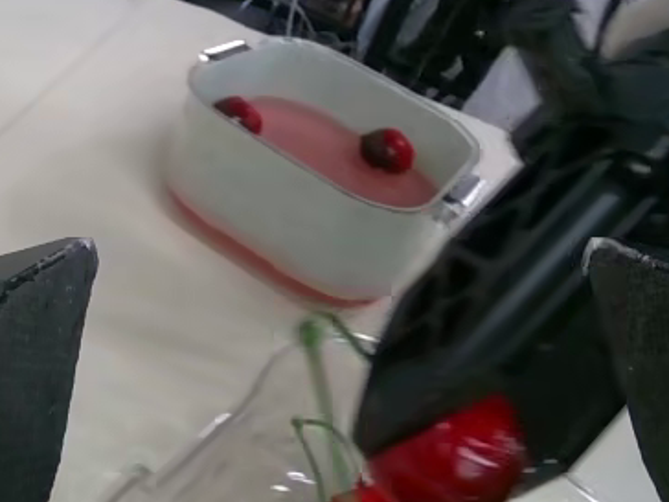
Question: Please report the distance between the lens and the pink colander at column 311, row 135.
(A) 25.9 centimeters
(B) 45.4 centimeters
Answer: B

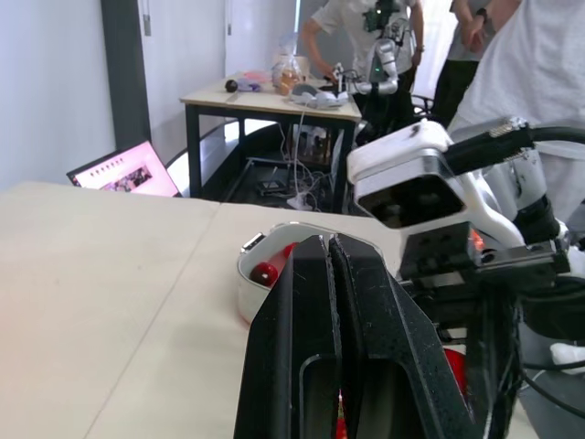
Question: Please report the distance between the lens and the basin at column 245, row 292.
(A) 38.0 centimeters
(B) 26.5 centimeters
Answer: A

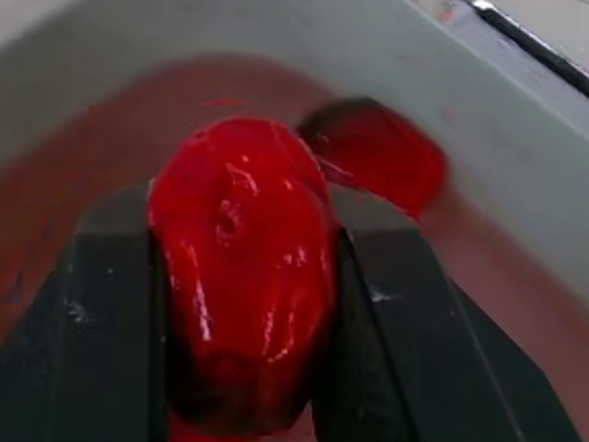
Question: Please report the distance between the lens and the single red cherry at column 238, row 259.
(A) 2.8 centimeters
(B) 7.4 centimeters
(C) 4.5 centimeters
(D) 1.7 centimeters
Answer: B

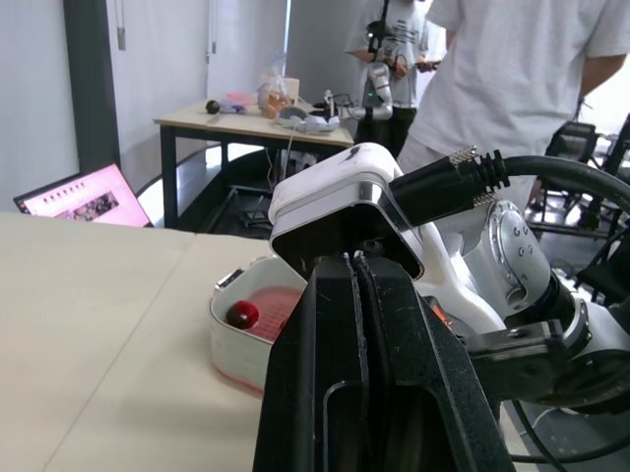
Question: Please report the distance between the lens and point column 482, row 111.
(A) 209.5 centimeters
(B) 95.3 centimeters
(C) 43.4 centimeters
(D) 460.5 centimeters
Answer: B

